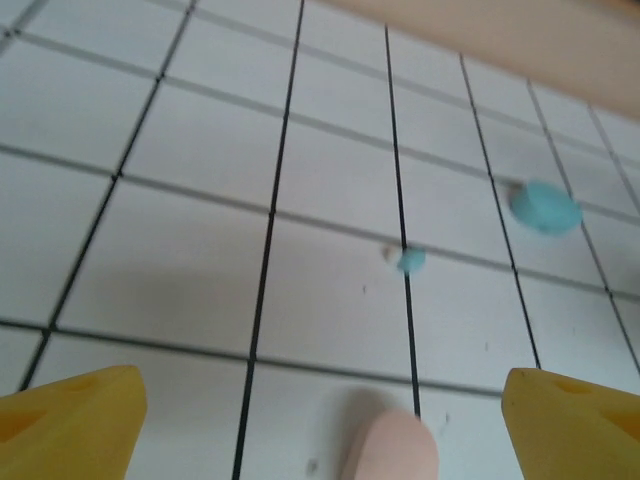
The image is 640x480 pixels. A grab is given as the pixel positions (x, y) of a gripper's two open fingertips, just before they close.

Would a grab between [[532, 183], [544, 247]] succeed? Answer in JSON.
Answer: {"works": true}

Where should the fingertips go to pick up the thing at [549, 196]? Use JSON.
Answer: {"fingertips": [[513, 183], [523, 228]]}

